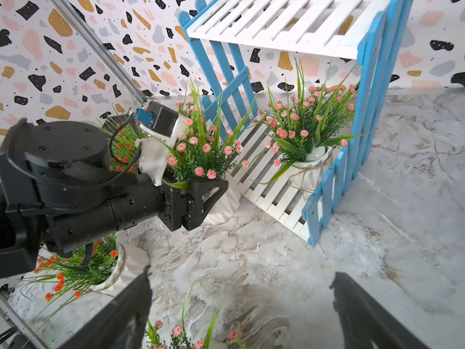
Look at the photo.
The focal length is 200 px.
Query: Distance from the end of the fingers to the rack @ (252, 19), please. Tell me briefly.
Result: Measured from the fingertips, the rack is 0.306 m away.
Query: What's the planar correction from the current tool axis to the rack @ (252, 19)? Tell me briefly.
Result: It's 0.010 m to the right and 0.134 m up.
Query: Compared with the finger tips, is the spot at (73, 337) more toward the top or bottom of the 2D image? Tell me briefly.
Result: The spot at (73, 337) is closer to the bottom edge than the finger tips.
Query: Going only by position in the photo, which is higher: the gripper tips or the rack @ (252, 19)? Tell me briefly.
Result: The rack @ (252, 19) is higher in the photo.
